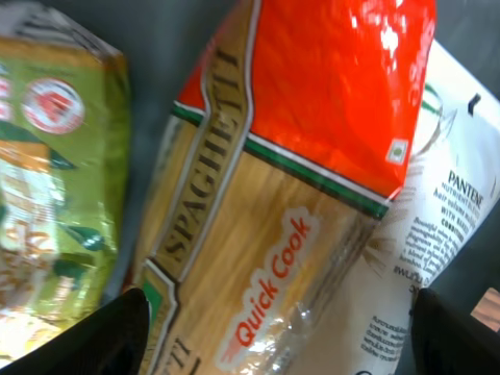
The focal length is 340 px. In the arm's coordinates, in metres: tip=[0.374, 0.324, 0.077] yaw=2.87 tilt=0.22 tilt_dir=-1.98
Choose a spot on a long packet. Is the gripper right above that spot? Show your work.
Long packet: at (278, 181)
Spot straight below the gripper: (271, 308)
Gap right in the image ≈ 0.001 m
Gap up in the image ≈ 0.036 m
Image right, in the arm's axes = (cos(yaw), sin(yaw)) = (cos(2.87), sin(2.87)) = (-0.963, 0.268)
Image up, in the arm's axes = (-sin(yaw), cos(yaw)) = (-0.268, -0.963)
Move = gap right × image right + gap up × image up = 0.001 × (-0.963, 0.268) + 0.036 × (-0.268, -0.963) = (-0.011, -0.034) m
New position = tip + move = (0.374, 0.324) + (-0.011, -0.034) = (0.363, 0.290) m
Length of the move = √((-0.011)² + (-0.034)²) = 0.036 m
Lined up (within 0.02 m)? 0.036 ≥ 0.02, so no
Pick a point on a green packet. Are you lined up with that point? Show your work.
Green packet: at (35, 89)
Spot straight below the gripper: (271, 308)
Gap right in the image ≈ -0.064 m
Gap up in the image ≈ 0.060 m
Image right, in the arm's axes = (cos(yaw), sin(yaw)) = (cos(2.87), sin(2.87)) = (-0.963, 0.268)
Image up, in the arm's axes = (-sin(yaw), cos(yaw)) = (-0.268, -0.963)
Move = gap right × image right + gap up × image up = -0.064 × (-0.963, 0.268) + 0.060 × (-0.268, -0.963) = (0.046, -0.075) m
New position = tip + move = (0.374, 0.324) + (0.046, -0.075) = (0.420, 0.249) m
Length of the move = √(0.046² + (-0.075)²) = 0.088 m
Lined up (within 0.02 m)? 0.088 ≥ 0.02, so no
